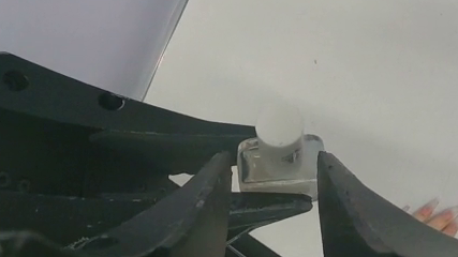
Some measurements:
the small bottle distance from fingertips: 0.2 cm
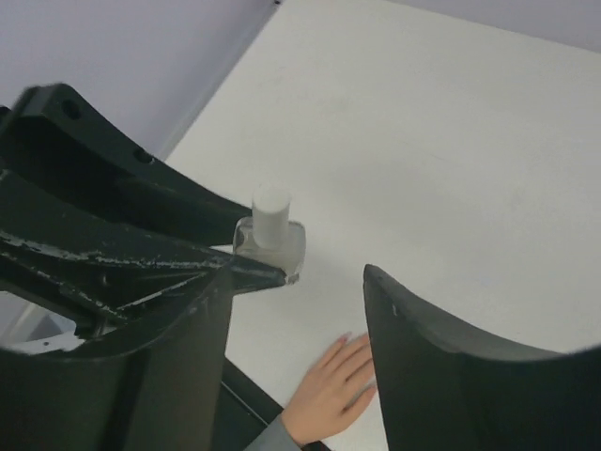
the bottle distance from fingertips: 2.5 cm
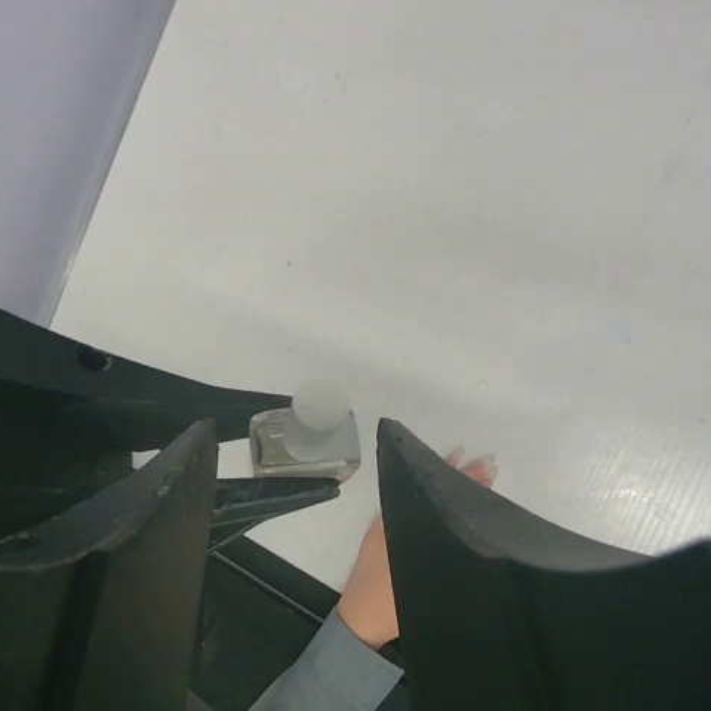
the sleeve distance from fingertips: 40.3 cm
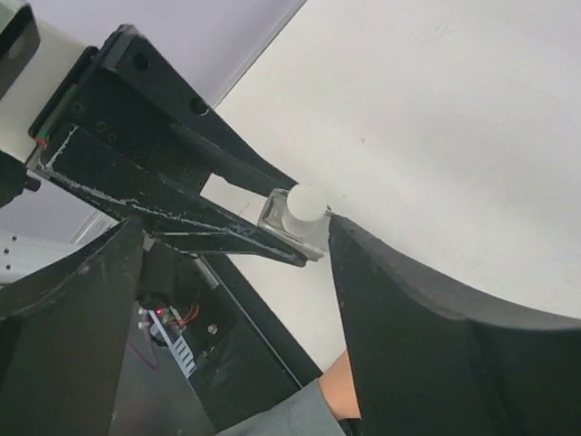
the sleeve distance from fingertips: 43.7 cm
